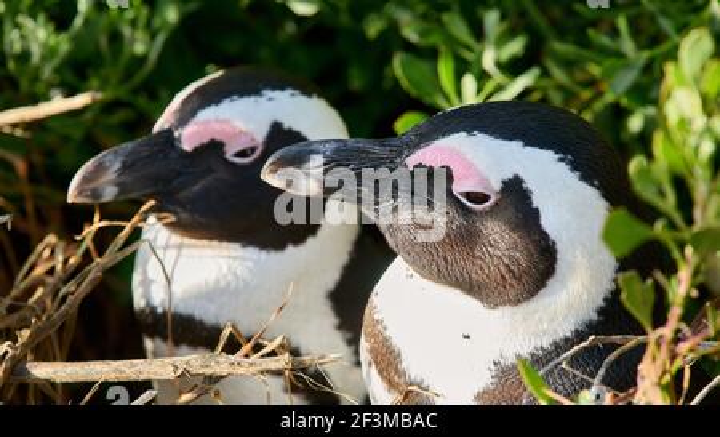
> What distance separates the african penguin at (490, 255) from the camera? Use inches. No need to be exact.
About 37 in
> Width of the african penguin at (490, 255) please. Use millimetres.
About 172 mm
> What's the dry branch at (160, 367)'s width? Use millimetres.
About 8 mm
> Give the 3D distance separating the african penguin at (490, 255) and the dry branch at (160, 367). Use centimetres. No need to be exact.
About 15 cm
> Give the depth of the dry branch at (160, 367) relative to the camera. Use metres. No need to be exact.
About 0.93 m
